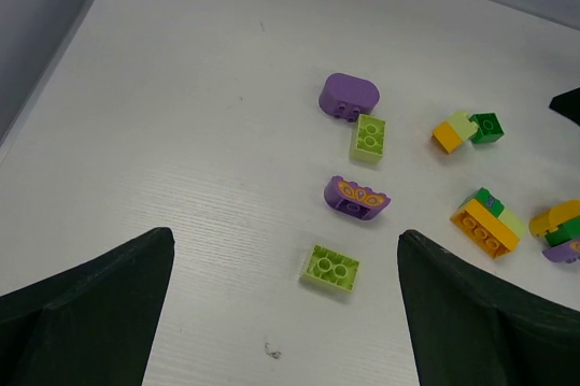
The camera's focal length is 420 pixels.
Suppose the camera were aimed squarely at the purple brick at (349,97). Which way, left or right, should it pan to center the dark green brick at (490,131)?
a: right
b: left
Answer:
a
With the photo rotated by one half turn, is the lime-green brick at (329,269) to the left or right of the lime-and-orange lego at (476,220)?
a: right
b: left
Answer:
a
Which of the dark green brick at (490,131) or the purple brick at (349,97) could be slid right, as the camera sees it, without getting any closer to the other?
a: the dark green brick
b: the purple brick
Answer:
a
